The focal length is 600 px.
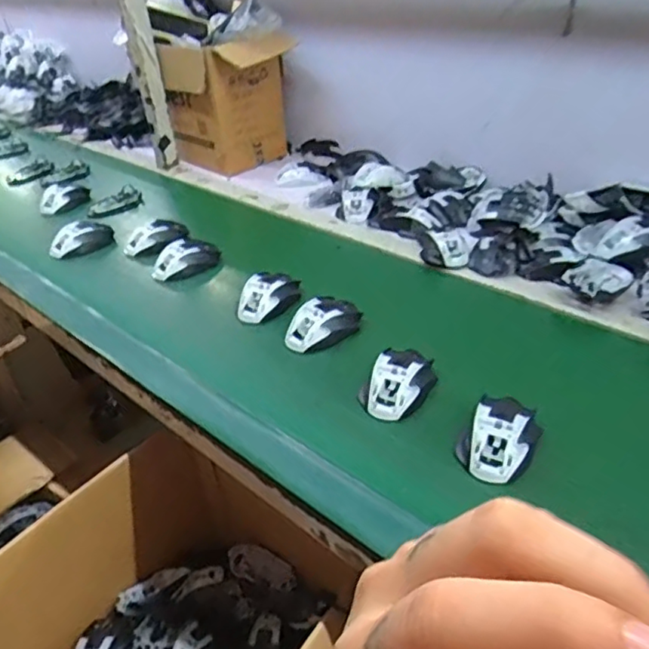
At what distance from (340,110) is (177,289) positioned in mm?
1072

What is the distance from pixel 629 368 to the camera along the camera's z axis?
0.83m

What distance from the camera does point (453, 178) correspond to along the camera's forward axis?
3.909 feet

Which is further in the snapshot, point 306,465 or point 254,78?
point 254,78

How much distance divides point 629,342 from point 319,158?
781 millimetres

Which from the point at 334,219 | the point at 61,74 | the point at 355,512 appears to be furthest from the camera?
the point at 61,74

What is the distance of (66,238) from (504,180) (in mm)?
1133

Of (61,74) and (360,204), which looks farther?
(61,74)

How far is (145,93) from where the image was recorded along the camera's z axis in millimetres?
1279

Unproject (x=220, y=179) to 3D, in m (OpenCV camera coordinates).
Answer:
(-0.226, -0.317, 1.297)

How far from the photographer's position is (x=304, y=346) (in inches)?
30.91

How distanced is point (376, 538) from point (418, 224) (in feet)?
2.08

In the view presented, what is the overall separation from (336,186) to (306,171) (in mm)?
107

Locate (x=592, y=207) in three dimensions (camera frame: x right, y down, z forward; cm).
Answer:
(44.0, -19.1, 97.7)

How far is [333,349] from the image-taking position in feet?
2.59

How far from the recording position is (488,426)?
2.041ft

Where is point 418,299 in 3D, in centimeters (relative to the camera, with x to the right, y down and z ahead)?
(15.7, -4.1, 99.7)

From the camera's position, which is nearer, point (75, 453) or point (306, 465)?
point (306, 465)

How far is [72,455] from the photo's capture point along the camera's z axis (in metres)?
1.11

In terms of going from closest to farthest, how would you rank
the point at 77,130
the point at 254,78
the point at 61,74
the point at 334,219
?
the point at 334,219, the point at 254,78, the point at 77,130, the point at 61,74

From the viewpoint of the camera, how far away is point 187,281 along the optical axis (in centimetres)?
94.5

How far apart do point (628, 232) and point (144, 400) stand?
2.471ft

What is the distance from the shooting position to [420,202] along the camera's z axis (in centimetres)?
110.5
